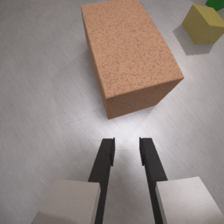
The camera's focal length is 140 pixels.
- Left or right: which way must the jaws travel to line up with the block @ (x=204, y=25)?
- Right.
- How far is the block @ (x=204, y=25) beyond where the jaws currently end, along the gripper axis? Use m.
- 0.126 m.
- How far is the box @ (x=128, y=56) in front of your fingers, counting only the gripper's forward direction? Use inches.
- 1.0 in.
